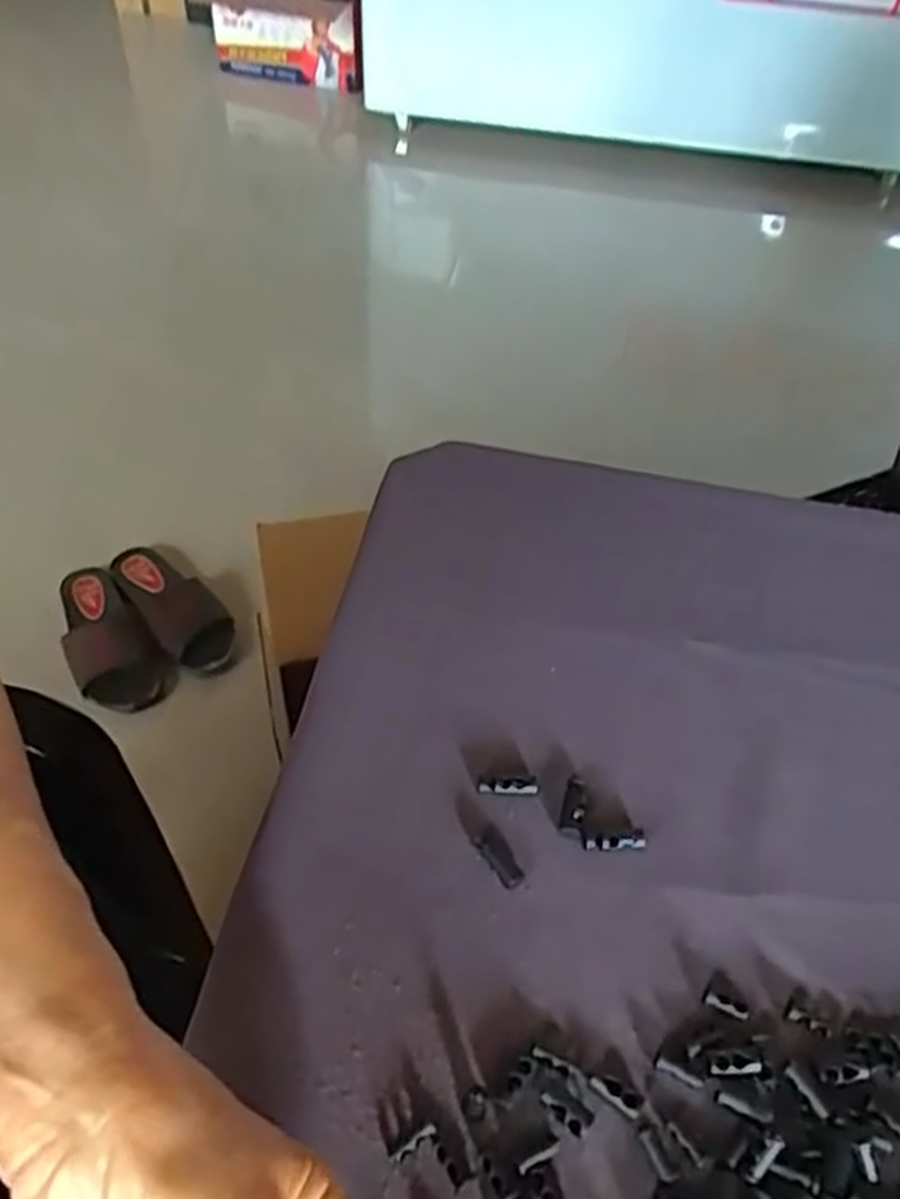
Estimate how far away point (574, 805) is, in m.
0.367
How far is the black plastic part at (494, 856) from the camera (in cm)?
35.4
